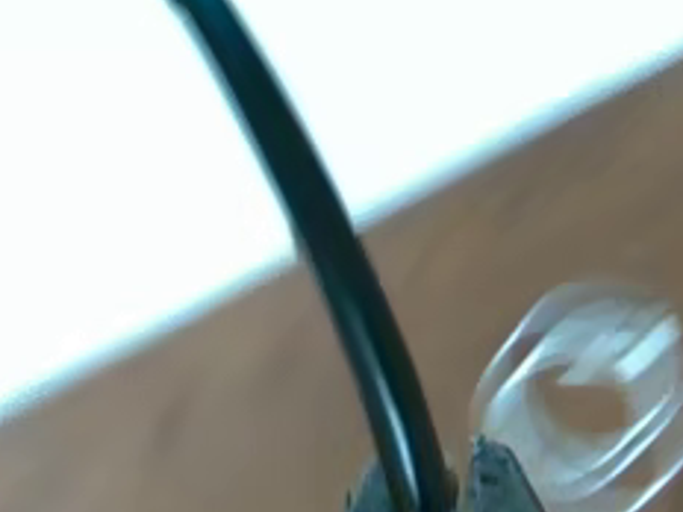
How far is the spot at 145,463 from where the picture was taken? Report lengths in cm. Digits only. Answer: 66.2
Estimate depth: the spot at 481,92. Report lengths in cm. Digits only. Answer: 64.6
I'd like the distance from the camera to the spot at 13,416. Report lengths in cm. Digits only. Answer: 70.8
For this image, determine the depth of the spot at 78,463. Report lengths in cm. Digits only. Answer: 67.6
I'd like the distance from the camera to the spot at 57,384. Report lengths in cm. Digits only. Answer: 70.3
